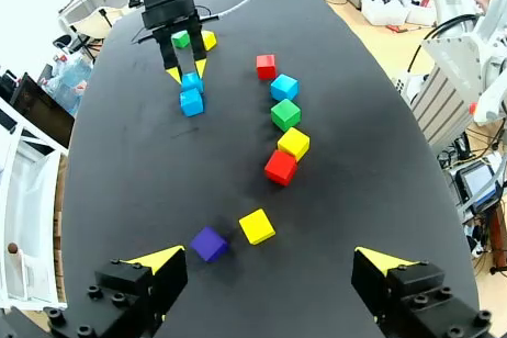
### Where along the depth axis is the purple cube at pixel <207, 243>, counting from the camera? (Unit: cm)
roughly 25.4cm

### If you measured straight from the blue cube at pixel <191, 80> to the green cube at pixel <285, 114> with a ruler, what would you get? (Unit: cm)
roughly 17.7cm

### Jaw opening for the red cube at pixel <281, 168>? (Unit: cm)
roughly 3.5cm

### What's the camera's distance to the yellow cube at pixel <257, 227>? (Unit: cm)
roughly 25.7cm

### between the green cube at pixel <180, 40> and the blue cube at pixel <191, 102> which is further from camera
the green cube

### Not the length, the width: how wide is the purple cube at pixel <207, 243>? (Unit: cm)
roughly 3.6cm

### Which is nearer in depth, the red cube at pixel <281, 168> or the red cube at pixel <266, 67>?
the red cube at pixel <281, 168>

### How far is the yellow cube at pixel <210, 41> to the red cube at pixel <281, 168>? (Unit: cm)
roughly 32.8cm

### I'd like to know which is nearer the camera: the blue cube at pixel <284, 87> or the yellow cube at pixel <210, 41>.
the blue cube

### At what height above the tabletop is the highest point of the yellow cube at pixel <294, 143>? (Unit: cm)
roughly 2.9cm

